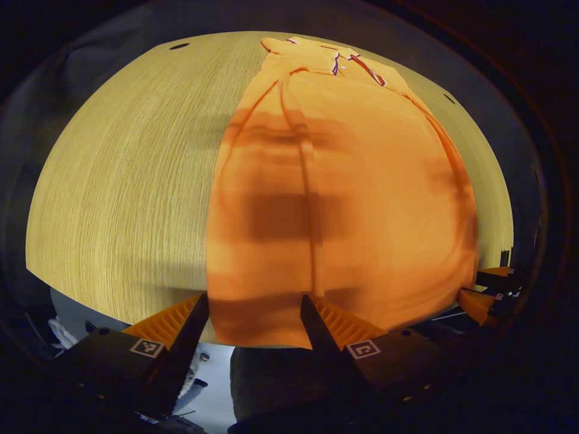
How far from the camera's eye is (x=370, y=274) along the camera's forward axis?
15.6cm

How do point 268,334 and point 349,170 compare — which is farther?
point 349,170

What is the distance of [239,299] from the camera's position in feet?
0.442

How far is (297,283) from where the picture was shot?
145 millimetres

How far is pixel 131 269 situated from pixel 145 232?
47 millimetres

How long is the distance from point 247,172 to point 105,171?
18.2cm

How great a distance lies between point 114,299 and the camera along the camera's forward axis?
12.5cm

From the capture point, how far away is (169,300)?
0.137 m

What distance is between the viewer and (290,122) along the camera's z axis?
0.177m

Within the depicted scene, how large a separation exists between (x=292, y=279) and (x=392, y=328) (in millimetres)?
127

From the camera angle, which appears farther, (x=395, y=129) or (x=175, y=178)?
(x=395, y=129)

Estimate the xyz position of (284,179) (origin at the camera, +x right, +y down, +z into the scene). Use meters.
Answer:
(-0.004, -0.037, 0.163)

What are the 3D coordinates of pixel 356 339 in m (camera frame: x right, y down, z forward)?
(0.041, 0.075, 0.082)

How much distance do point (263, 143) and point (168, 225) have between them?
0.404ft

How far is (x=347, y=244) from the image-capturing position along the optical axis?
15.9 centimetres

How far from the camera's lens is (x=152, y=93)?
171 mm

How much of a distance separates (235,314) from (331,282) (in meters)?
0.084

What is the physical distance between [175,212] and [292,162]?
0.385 ft

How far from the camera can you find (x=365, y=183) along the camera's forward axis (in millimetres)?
175

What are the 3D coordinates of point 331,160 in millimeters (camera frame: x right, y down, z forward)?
(42, -61, 175)

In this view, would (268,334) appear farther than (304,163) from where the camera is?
No
